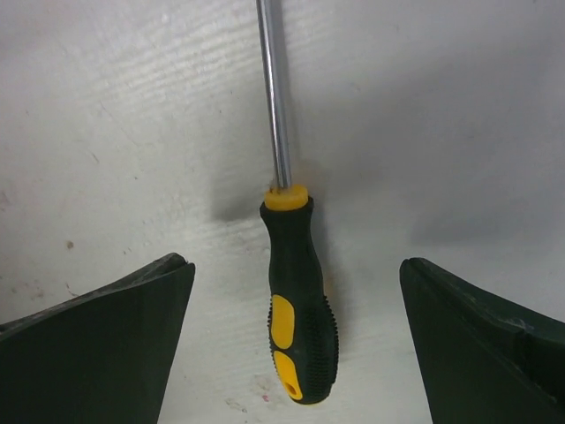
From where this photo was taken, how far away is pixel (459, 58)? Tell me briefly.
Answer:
Relative to the camera, pixel (459, 58) sits at a depth of 12.4 centimeters.
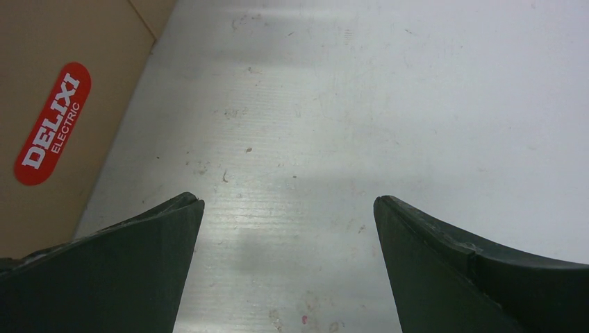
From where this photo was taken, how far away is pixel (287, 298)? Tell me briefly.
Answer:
Relative to the camera, pixel (287, 298) sits at a depth of 20.7 centimeters.
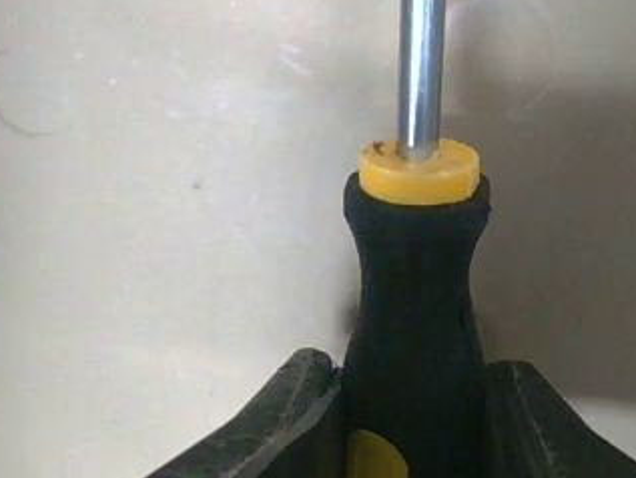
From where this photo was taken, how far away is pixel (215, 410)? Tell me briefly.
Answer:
Relative to the camera, pixel (215, 410) sits at a depth of 17.5 centimeters.
